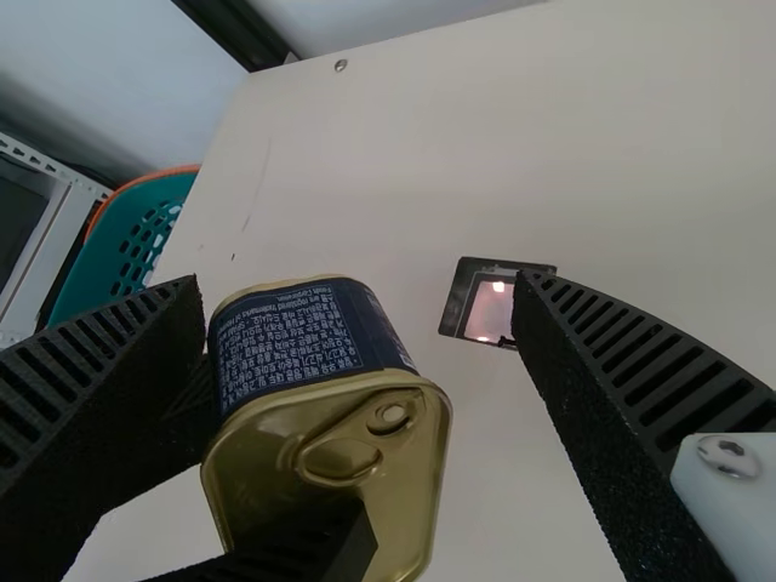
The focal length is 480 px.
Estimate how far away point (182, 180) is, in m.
0.703
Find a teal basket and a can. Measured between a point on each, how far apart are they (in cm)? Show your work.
Teal basket: at (117, 260), depth ≈ 76.1 cm
Can: at (330, 409), depth ≈ 10.3 cm
Gap in the image plane ≈ 43.2 cm
Depth gap = 76.1 - 10.3 = 65.8 cm
Distance = sqrt(gap in the image plane^2 + depth gap^2) = sqrt(43.2^2 + 65.8^2) = 78.7 cm
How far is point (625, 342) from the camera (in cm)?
8.5
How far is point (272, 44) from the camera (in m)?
0.537
